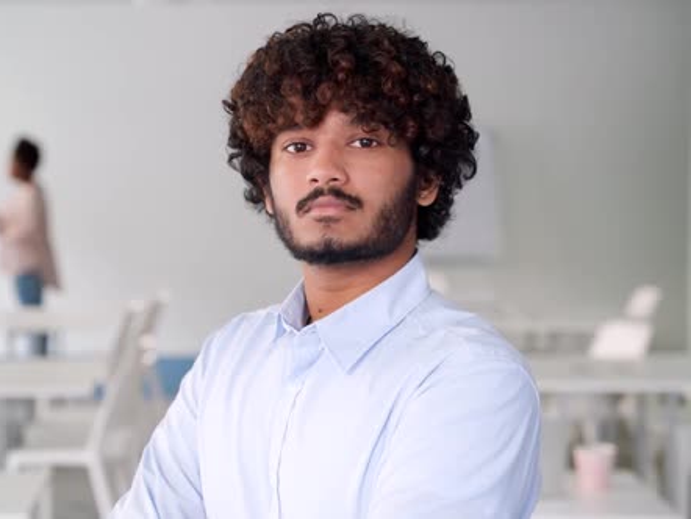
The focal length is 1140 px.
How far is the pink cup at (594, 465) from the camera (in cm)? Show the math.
Edges: (595, 442), (595, 494)
Actual size ≈ 13.2 cm
Size in the image = 494 − 442 = 52 px
Distance from the camera = focal length × actual size / size in the image = 1140 × 13.2 / 52 = 289.4 cm
